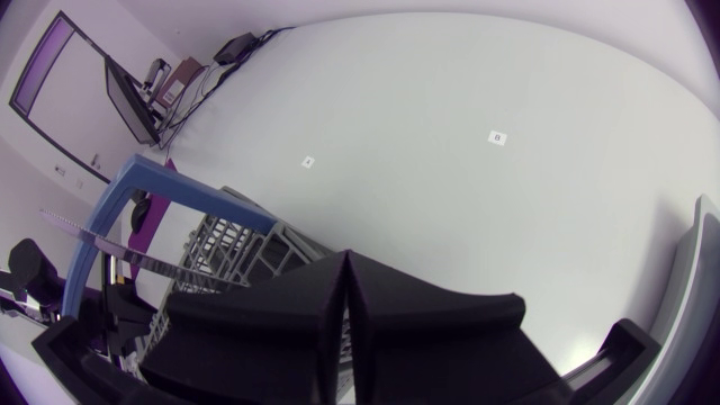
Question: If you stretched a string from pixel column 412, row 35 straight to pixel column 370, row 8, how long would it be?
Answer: My estimate is 0.193m.

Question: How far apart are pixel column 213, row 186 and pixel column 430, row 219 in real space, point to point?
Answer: Best guess: 0.403m.

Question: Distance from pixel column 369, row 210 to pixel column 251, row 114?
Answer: About 0.380m, straight-line.

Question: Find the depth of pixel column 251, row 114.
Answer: 0.502m from the camera.

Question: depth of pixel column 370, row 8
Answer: It's about 0.478m away.

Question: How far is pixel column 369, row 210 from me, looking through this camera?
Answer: Approximately 0.260m.

